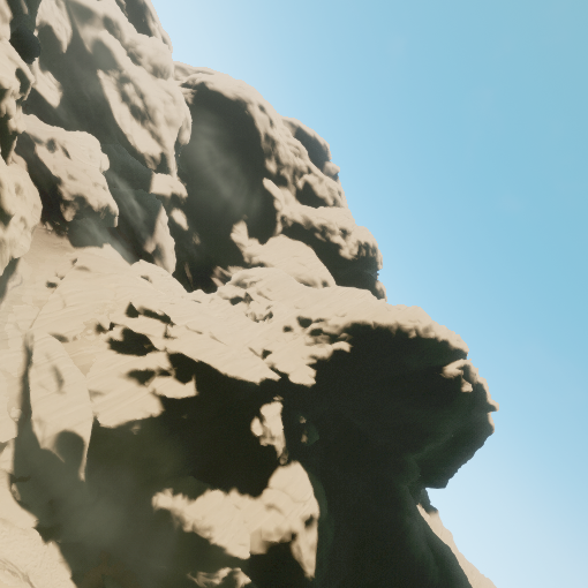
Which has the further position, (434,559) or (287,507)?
(434,559)

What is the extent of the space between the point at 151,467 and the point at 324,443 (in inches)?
827

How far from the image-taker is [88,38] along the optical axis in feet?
236

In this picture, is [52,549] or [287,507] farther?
[287,507]

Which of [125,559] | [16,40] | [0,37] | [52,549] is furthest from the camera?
[16,40]

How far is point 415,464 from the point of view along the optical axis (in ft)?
161

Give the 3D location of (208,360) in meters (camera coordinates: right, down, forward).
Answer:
(-8.30, 6.47, 35.89)

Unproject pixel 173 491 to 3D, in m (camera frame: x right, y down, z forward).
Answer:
(-10.49, 17.30, 32.34)

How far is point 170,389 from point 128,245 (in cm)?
4839

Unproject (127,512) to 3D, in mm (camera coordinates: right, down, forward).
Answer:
(-14149, 18626, 31552)

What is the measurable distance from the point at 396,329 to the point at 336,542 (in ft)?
80.3

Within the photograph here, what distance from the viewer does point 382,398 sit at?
4542 centimetres

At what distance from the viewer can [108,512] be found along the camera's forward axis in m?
31.8

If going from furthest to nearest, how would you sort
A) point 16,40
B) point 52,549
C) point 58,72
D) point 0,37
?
point 58,72, point 16,40, point 0,37, point 52,549

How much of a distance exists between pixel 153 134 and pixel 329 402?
2527 inches

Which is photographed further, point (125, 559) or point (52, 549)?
point (125, 559)

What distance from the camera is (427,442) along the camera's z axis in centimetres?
4754

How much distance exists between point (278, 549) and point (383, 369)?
71.2ft

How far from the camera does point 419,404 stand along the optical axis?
43.8 meters

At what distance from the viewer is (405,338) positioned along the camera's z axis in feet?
146

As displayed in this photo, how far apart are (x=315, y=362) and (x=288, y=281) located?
2420 centimetres

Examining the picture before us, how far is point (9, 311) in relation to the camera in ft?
121

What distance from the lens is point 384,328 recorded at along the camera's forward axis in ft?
146
